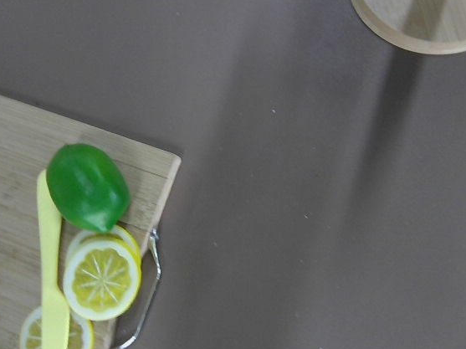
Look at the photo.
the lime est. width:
6.5 cm
